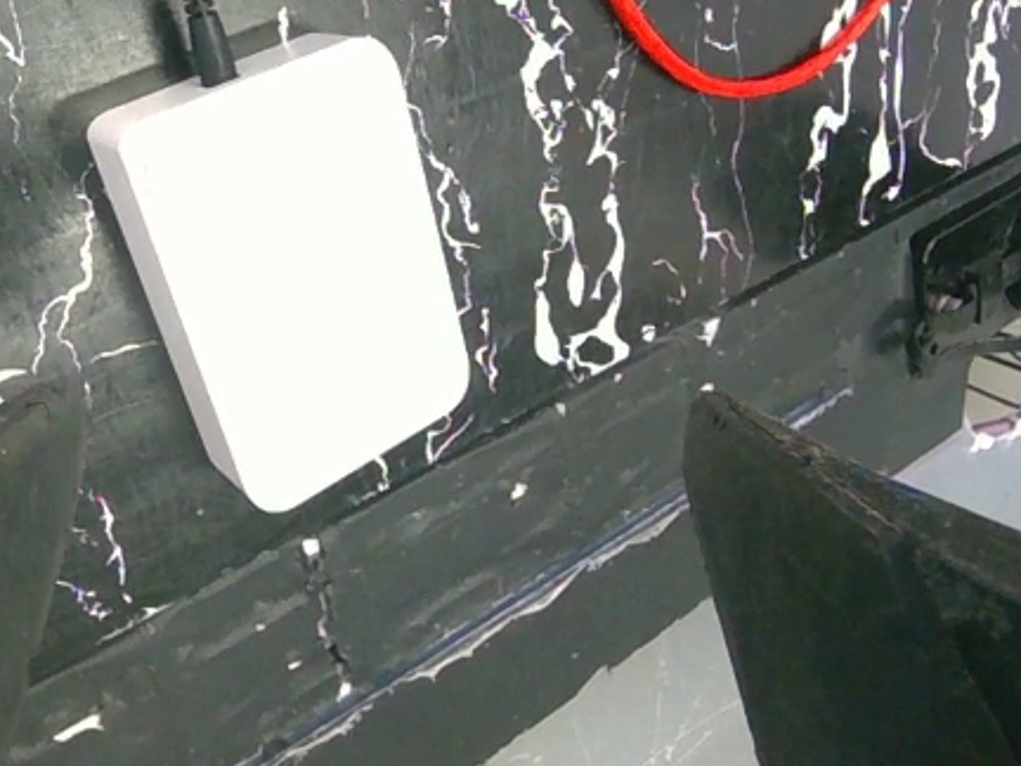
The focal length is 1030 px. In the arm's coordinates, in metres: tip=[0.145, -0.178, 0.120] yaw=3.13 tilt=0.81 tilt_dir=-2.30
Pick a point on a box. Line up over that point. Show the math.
Box: pixel (282, 265)
Going straight down, the gripper lands at: (140, 263)
Offset right in the image ≈ 0.031 m
Offset up in the image ≈ -0.004 m
Image right, in the arm's axes = (cos(yaw), sin(yaw)) = (cos(3.13), sin(3.13)) = (-1.000, 0.012)
Image up, in the arm's axes = (-sin(yaw), cos(yaw)) = (-0.012, -1.000)
Move = offset right * image right + offset up * image up = 0.031 * (-1.000, 0.012) + (-0.004) * (-0.012, -1.000) = (-0.031, 0.004) m
New position = tip + move = (0.145, -0.178) + (-0.031, 0.004) = (0.114, -0.174) m
Length of the move = sqrt((-0.031)^2 + 0.004^2) = 0.031 m
Already lined up (within 0.02 m)? 0.031 >= 0.02, so no
